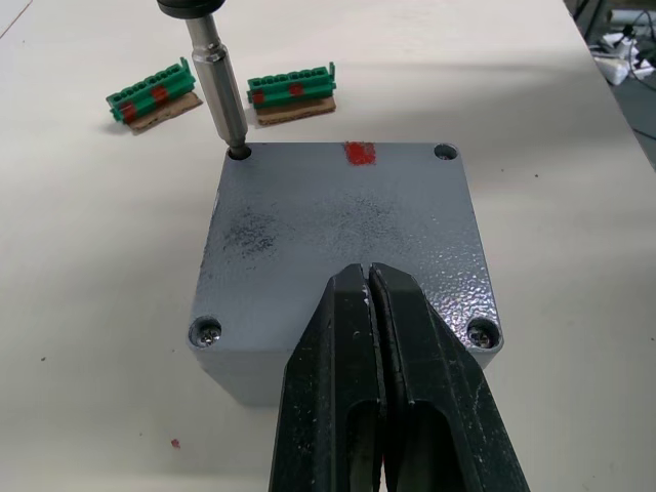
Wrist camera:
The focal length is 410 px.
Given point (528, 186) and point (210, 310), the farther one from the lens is point (528, 186).
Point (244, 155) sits 12.2 cm from the camera.
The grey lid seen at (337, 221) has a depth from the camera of 11.1 cm.
